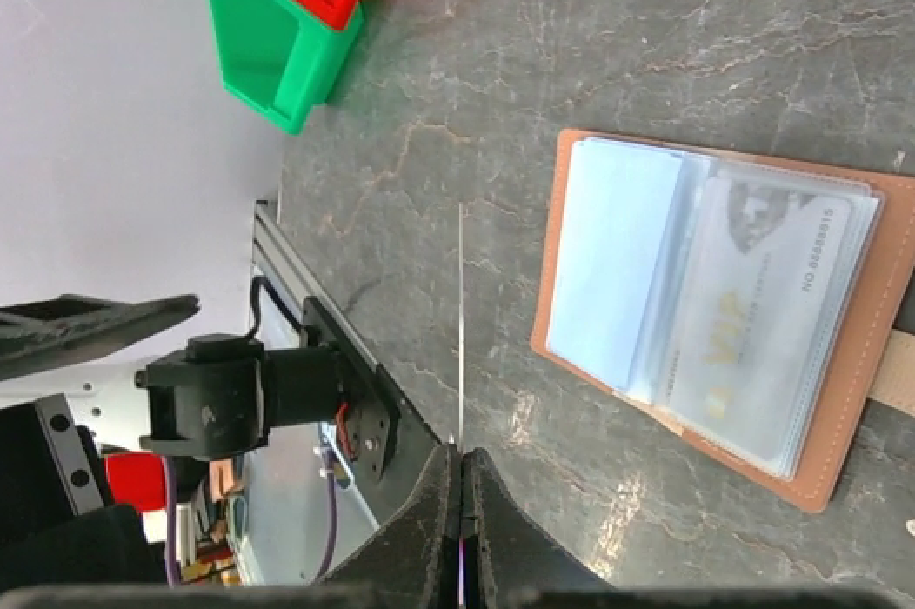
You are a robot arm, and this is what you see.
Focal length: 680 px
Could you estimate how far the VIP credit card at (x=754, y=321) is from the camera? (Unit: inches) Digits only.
8.8

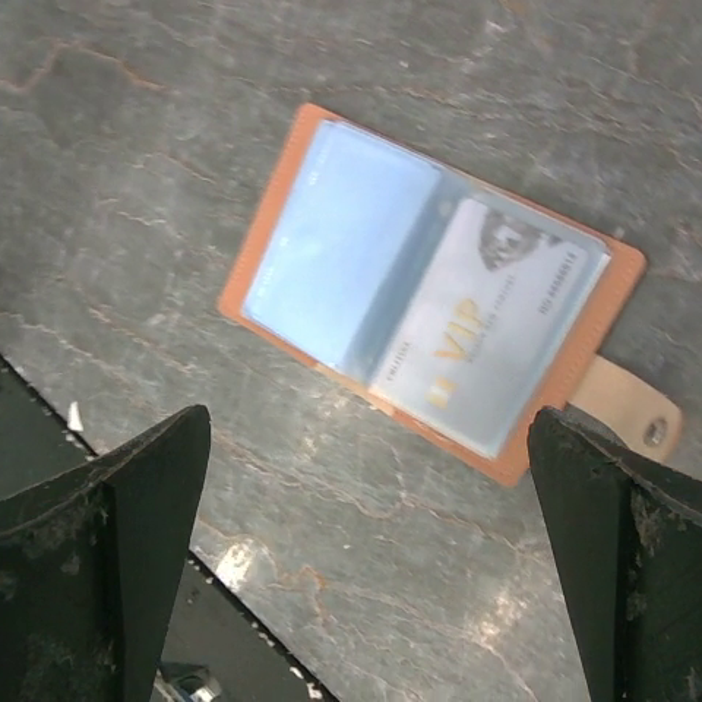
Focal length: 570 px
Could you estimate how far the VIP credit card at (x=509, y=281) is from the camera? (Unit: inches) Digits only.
8.8

